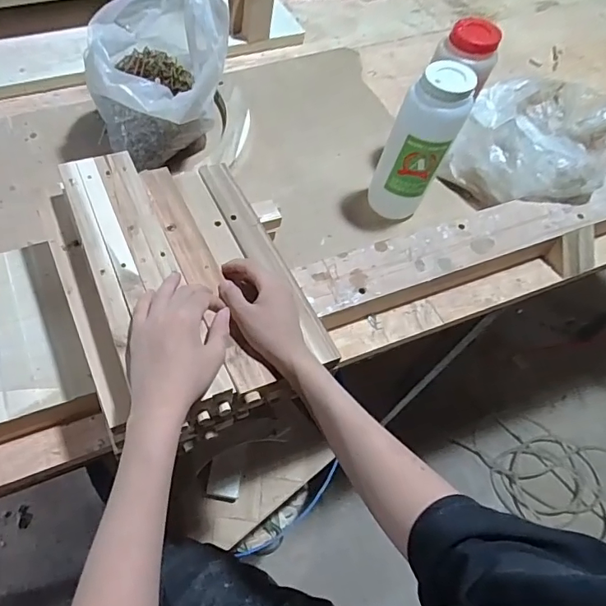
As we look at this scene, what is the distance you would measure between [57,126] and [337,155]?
19.05 inches

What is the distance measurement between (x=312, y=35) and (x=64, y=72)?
1.686 ft

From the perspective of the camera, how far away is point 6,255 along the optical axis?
0.569m

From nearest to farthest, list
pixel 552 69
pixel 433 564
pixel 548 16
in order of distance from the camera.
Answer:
1. pixel 433 564
2. pixel 552 69
3. pixel 548 16

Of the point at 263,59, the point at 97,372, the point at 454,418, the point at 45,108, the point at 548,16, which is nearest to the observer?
the point at 97,372

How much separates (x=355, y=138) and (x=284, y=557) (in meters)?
1.001

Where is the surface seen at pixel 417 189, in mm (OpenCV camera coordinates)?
(155, -160, 755)

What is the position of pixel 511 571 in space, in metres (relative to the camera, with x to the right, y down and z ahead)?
(0.119, 0.161, 0.294)

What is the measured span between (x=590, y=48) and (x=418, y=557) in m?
1.246

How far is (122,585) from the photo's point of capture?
0.266m

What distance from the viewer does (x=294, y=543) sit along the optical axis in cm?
119.8

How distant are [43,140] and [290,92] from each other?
45.1 centimetres

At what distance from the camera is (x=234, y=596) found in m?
0.523

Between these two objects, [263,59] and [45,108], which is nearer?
[45,108]

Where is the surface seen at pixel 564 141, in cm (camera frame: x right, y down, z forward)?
(42.6, -26.5, 93.2)

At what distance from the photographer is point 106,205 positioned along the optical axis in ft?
1.601

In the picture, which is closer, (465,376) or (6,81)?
(6,81)

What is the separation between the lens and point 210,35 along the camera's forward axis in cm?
65.5

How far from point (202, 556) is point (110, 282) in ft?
1.341

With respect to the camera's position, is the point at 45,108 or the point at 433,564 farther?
the point at 45,108

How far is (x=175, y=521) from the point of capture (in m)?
0.781

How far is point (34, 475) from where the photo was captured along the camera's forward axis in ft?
1.556

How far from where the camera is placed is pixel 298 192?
79.5cm
